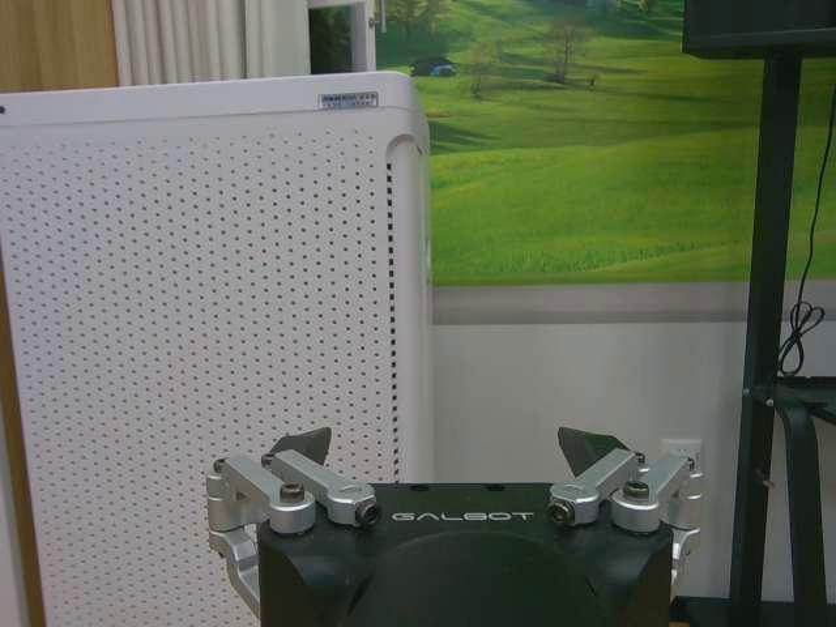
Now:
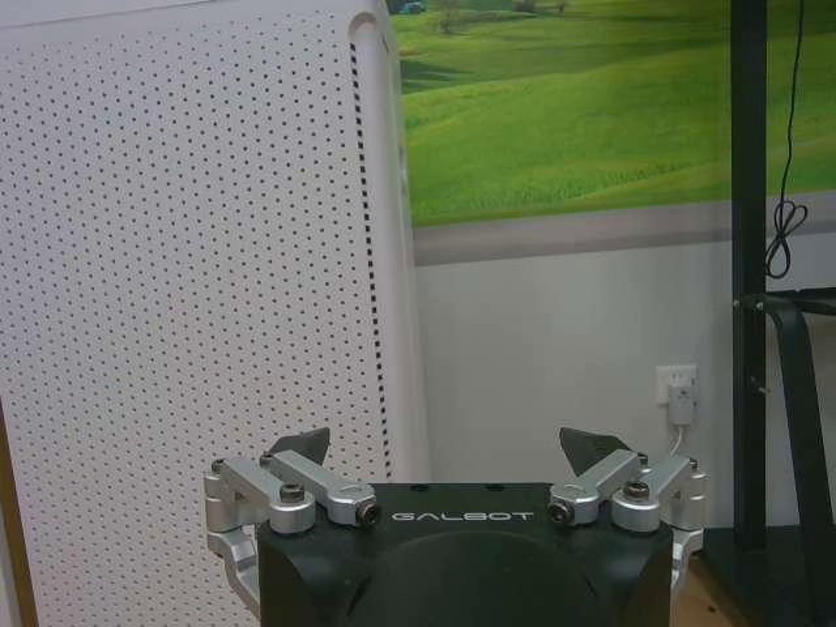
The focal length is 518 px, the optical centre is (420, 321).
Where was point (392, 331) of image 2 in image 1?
[411, 438]
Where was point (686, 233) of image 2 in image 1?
[701, 311]
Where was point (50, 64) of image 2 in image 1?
[92, 162]
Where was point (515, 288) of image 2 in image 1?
[528, 352]
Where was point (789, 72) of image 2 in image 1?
[815, 161]
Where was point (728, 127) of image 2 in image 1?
[750, 210]
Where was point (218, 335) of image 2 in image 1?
[243, 431]
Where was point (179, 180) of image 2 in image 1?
[212, 283]
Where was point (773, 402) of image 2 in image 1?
[776, 481]
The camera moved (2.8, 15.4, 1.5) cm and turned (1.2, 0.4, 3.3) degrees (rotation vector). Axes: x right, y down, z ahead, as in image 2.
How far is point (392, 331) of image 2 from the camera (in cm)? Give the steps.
In image 1: (411, 438)
Lens distortion: small
Without the rotation = (411, 438) rotated by (-1.2, -0.4, -3.3) degrees = (414, 450)
Parallax in y = 450 − 331 = 119 px
Pixels from centre = 450 − 321 = 129 px
Depth = (focal length × move down − pixels from centre × move ahead) / parallax = (518 × 15.4 − 129 × 1.5) / 119 = (7977.2 − 193.5) / 119 = 7783.7 / 119 = 65.4 cm
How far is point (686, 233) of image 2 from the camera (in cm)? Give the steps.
In image 1: (701, 311)
Lens distortion: small
Without the rotation = (701, 311) rotated by (-1.2, -0.4, -3.3) degrees = (695, 306)
Parallax in y = 306 − 233 = 73 px
Pixels from centre = 306 − 321 = -15 px
Depth = (focal length × move down − pixels from centre × move ahead) / parallax = (518 × 15.4 − (-15) × 1.5) / 73 = (7977.2 − (-22.5)) / 73 = 7999.7 / 73 = 109.6 cm
